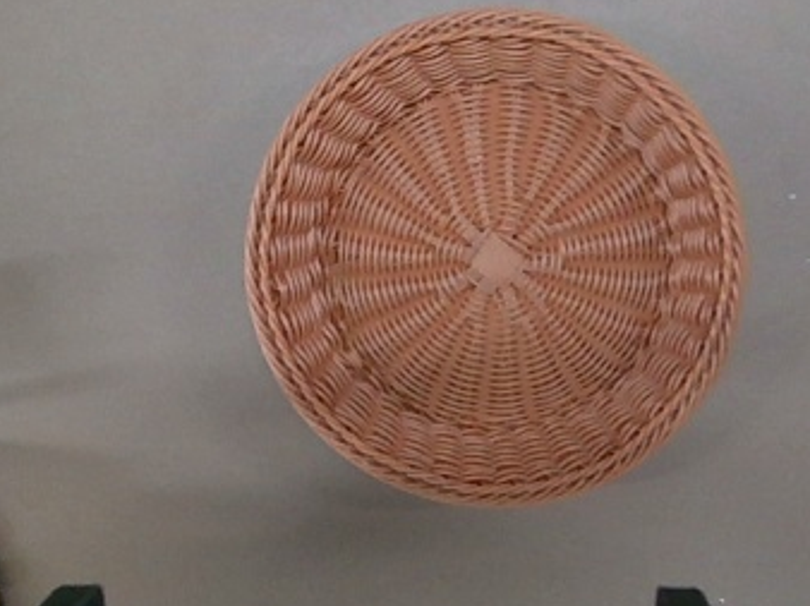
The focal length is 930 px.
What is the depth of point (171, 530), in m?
0.64
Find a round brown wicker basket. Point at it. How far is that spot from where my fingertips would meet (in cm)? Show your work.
Where the fingertips would meet: pixel (388, 602), depth ≈ 16.3 cm
Round brown wicker basket: pixel (494, 231), depth ≈ 58.1 cm
Forward = object depth − fingertip depth = 58.1 − 16.3 = 41.8 cm
Right of the fingertips ≈ 3.6 cm
Down from the fingertips ≈ -9.8 cm
Straight-line distance = √(forward² + right² + down²) = √(41.8² + 3.6² + (-9.8)²) = 43.1 cm
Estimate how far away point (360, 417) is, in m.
0.58
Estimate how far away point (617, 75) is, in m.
0.53
